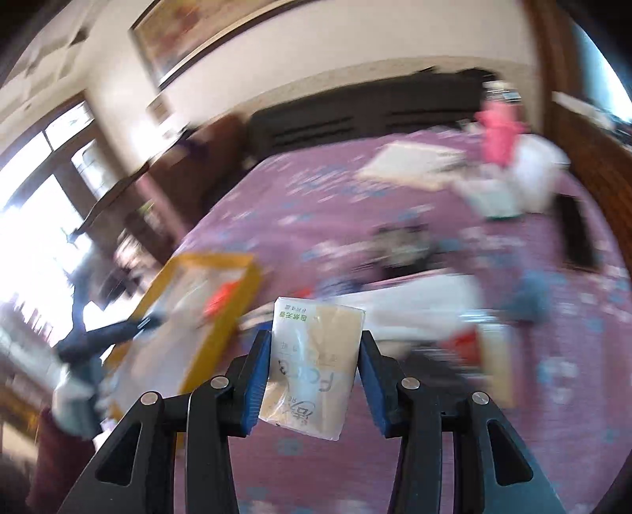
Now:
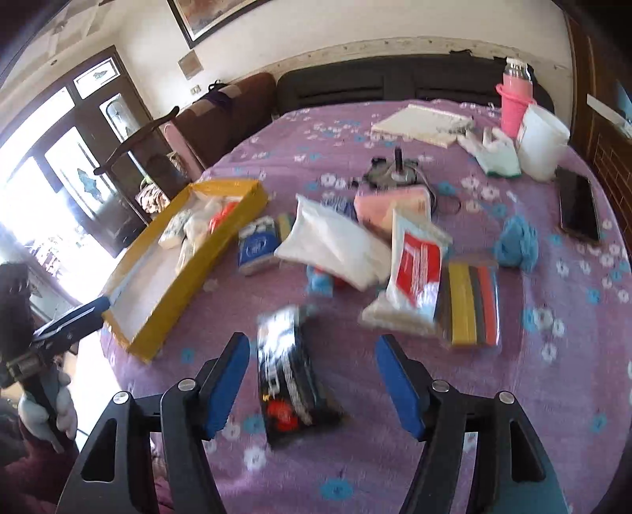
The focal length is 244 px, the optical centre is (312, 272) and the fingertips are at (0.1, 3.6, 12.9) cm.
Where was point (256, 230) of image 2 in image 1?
[265, 321]
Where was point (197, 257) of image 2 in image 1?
[202, 352]
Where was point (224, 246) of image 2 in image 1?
[228, 335]
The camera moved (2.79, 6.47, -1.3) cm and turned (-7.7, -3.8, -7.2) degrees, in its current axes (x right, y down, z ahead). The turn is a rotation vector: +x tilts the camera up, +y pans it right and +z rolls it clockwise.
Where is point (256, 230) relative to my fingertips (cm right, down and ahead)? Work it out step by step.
Match in image 1: (265, 321)
Lens distortion: small
Corrected for the turn = (265, 321) rotated by (7.7, 3.8, 7.2) degrees = (279, 282)
Parallax in y = 282 − 230 = 52 px
Pixels from centre = 282 − 272 = 10 px
Depth = (focal length × move down − pixels from centre × move ahead) / parallax = (244 × 6.47 − 10 × (-1.3)) / 52 = (1578.68 − (-13)) / 52 = 1591.68 / 52 = 30.6 cm
Right of the camera ≈ -7.1 cm
Down from the camera ≈ -5.4 cm
Offset = (right, down, depth) − fingertips = (-7.1, -5.4, 30.6) − (0.1, 3.6, 12.9) = (-7.2, -9.0, 17.7) cm
Would closing now pinch that exact spot? no
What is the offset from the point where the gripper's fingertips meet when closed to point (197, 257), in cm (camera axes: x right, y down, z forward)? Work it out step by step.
Match in image 1: (202, 352)
Lens distortion: too large to triangulate
Depth by eye ≈ 29.3 cm
Right of the camera ≈ -15.0 cm
Down from the camera ≈ -1.9 cm
Offset = (right, down, depth) − fingertips = (-15.0, -1.9, 29.3) − (0.1, 3.6, 12.9) = (-15.1, -5.5, 16.4) cm
Would closing now pinch that exact spot? no
